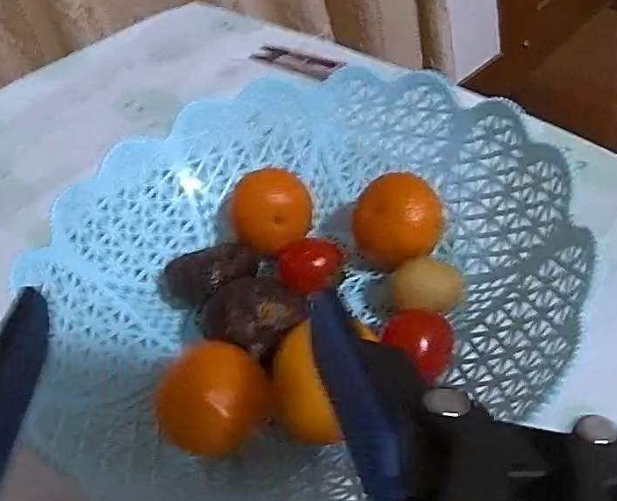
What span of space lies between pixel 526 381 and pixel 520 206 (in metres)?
0.08

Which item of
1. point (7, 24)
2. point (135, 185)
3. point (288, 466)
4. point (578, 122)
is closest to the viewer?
point (288, 466)

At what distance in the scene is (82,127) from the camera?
15.30 inches

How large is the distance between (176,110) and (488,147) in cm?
24.3

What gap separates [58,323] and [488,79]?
1527mm

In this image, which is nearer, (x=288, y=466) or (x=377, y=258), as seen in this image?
(x=288, y=466)

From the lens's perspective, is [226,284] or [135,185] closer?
[226,284]

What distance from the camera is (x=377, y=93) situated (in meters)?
0.25

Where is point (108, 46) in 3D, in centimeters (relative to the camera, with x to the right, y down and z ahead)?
(-19.6, -20.3, 48.3)

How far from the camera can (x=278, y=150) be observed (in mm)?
268

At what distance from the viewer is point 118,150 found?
9.56 inches

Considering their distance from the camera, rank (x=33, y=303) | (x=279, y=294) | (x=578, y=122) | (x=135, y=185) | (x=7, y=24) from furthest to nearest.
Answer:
(x=578, y=122) → (x=7, y=24) → (x=135, y=185) → (x=279, y=294) → (x=33, y=303)

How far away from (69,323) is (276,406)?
9.0 centimetres

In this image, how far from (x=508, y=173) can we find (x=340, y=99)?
0.09 meters

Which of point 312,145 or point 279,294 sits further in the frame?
point 312,145

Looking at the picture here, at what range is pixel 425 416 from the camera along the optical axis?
84 millimetres

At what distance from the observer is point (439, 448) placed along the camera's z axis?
0.08 metres

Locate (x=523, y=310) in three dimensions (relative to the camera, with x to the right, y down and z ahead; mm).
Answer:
(75, 22, 176)

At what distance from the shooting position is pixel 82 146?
366 mm

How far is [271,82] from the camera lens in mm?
261

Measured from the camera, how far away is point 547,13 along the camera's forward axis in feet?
5.15

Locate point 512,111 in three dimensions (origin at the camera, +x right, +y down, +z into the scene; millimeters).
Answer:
(85, -51, 203)

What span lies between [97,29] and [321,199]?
1.771 feet
